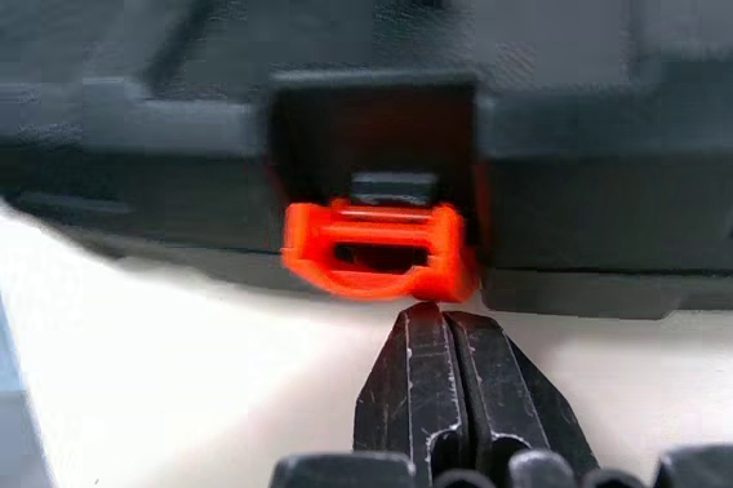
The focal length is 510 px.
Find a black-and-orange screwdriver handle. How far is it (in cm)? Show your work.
Location: (319, 229)
Opposite edges: (284, 246), (473, 255)
Span in the image = √((473 − 284)² + (255 − 246)²) = 189 px
Physical span ≈ 3.2 cm
Depth = focal length × physical span / span in the image = 510 × 3.2 / 189 = 8.6 cm
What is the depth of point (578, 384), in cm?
9.7
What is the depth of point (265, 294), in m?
0.136
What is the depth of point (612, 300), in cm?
9.5
